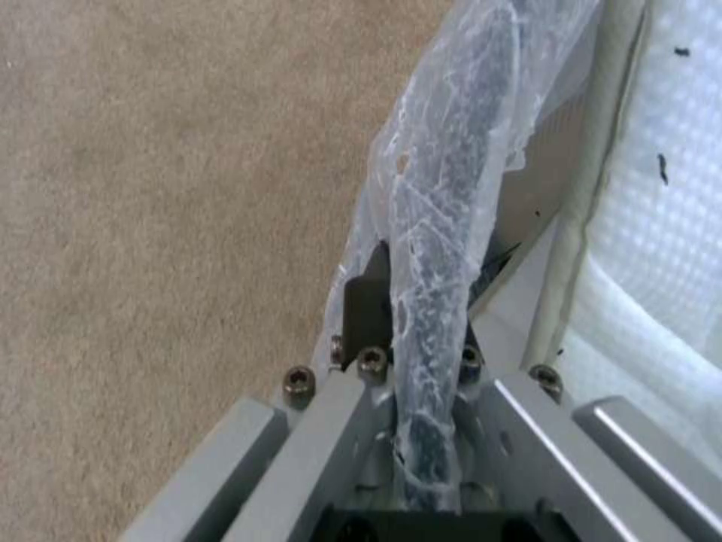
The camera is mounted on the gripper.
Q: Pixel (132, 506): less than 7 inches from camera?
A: no
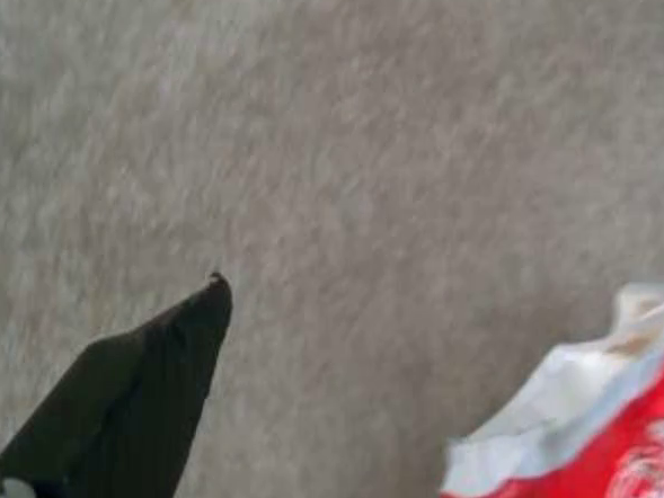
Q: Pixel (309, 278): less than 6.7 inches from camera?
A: no
